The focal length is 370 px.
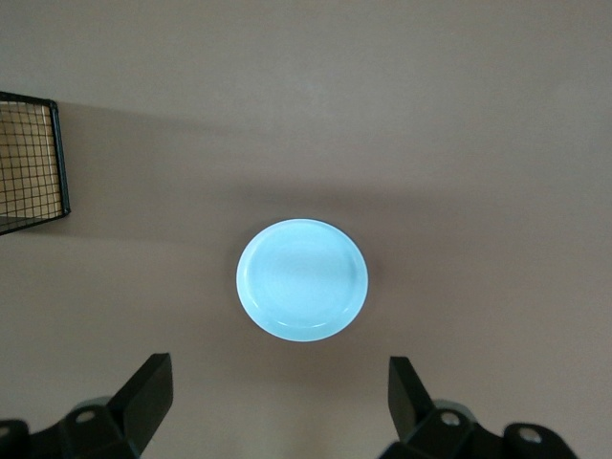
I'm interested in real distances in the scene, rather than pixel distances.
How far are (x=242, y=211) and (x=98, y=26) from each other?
0.296m

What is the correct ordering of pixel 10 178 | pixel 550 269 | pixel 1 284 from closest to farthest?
pixel 10 178 → pixel 550 269 → pixel 1 284

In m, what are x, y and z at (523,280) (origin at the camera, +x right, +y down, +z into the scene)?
(0.309, 0.071, 0.528)

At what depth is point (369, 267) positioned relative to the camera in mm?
533

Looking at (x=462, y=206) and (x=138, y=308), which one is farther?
(x=138, y=308)

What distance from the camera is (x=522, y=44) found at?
454mm

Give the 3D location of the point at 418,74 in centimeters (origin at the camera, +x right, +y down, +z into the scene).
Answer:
(13.9, -19.9, 46.7)

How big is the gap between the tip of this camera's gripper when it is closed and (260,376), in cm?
45.6

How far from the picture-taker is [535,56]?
45.7 cm

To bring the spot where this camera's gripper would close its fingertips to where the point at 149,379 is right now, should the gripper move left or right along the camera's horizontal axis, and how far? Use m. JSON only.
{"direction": "left", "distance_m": 0.044}

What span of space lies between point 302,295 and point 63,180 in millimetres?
373

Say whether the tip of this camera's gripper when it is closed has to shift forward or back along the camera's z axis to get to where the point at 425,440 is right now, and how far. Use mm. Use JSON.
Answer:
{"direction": "back", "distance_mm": 68}

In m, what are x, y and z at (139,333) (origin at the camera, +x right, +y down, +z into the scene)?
(-0.263, 0.159, 0.570)

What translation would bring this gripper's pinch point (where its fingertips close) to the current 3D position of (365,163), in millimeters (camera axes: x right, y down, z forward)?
(88, -151, 332)

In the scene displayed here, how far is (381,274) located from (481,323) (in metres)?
0.170

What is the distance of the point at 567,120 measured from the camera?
474 millimetres

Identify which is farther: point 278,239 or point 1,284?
point 1,284

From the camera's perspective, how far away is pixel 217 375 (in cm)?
58.4

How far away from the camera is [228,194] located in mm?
514

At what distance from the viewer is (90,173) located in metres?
0.513

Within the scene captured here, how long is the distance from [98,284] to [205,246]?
0.582ft

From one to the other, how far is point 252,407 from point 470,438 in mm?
566

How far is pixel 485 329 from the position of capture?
0.549 m

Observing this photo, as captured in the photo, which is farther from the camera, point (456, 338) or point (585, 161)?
point (456, 338)

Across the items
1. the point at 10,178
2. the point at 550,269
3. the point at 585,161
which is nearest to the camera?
the point at 10,178

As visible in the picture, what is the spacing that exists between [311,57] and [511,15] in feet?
0.814

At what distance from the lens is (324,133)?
1.604ft
